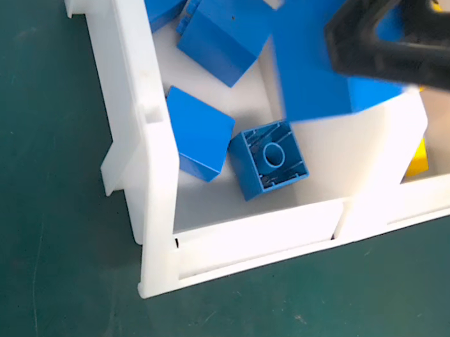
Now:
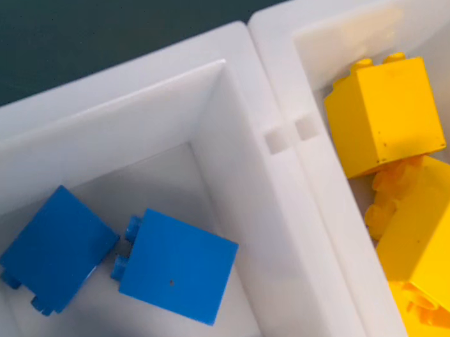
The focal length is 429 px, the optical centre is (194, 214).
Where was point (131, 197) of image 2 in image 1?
out of view
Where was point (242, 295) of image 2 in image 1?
[263, 82]
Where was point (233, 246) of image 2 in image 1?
[276, 13]
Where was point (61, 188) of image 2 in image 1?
out of view
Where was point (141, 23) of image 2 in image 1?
out of view
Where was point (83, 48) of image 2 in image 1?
out of view
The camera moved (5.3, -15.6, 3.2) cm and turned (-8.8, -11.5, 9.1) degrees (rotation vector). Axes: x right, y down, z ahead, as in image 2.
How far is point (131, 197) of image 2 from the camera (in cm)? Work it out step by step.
In image 1: out of view, so can't triangulate
Estimated depth ≈ 19.6 cm
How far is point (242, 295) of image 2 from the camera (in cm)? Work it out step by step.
In image 1: (263, 82)
Lens distortion: small, but non-square pixels can throw off triangulation
Estimated depth ≈ 19.9 cm
